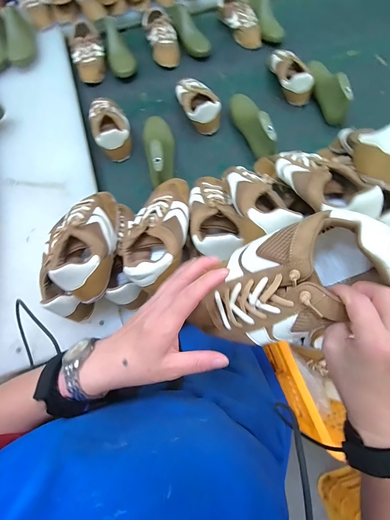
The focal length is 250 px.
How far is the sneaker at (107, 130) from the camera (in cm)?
69.1
